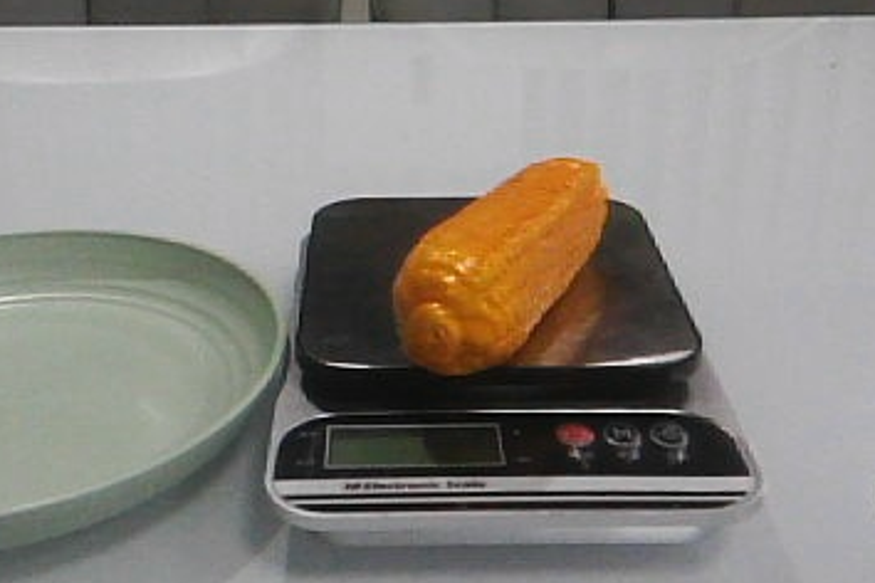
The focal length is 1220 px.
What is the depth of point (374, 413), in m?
0.40
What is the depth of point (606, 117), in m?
0.75
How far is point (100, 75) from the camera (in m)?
0.85
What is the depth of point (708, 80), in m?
0.82
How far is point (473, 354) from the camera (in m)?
0.36
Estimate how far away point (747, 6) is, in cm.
117.2
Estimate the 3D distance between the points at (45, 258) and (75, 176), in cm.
17.2
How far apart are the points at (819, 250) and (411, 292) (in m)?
0.28
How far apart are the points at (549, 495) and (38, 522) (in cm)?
14.4
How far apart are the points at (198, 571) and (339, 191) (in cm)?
31.4
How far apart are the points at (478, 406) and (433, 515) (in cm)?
5.8
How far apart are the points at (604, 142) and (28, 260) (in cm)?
34.6
